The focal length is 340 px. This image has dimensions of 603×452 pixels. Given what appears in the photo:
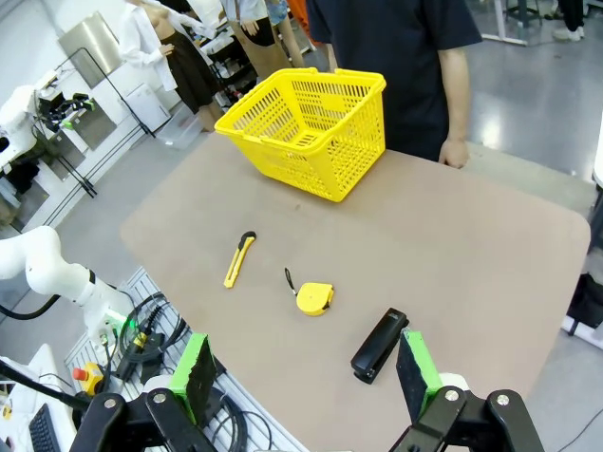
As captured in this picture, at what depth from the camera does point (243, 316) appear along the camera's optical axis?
0.654 meters

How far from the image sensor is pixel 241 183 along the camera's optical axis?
932 millimetres

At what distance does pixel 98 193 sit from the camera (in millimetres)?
3581

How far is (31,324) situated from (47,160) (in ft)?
6.116

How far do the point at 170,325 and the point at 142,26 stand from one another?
1905 millimetres

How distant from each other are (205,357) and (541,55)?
3.422 metres

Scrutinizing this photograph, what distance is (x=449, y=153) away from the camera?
87.6 cm

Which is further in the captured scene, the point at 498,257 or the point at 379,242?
the point at 379,242

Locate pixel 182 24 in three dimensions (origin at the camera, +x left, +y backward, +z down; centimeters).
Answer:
(85.7, -209.1, -146.5)

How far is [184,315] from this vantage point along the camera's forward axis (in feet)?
2.348

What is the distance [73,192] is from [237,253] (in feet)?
12.770

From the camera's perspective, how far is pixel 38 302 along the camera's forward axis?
9.017 ft

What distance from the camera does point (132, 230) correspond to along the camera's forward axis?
103.1 cm

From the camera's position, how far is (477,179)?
0.636 meters

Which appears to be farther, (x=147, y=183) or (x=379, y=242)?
(x=147, y=183)

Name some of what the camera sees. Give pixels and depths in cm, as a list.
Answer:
- tape measure (311,298): 59.3 cm
- basket (307,131): 94.5 cm

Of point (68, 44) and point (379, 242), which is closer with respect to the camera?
point (379, 242)

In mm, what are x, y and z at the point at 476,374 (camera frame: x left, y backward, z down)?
(-255, -424, 215)
